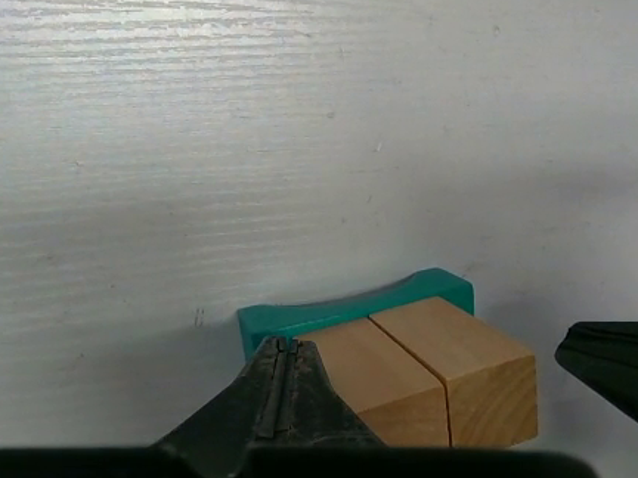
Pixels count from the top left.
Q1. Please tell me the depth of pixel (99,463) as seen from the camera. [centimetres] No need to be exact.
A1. 3

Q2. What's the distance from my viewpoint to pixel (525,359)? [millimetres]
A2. 139

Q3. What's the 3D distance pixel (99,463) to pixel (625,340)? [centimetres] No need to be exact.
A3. 15

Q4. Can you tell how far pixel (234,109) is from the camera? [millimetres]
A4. 180

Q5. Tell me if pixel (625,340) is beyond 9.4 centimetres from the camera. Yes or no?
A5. yes

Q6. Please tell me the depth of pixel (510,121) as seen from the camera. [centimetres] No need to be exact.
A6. 21

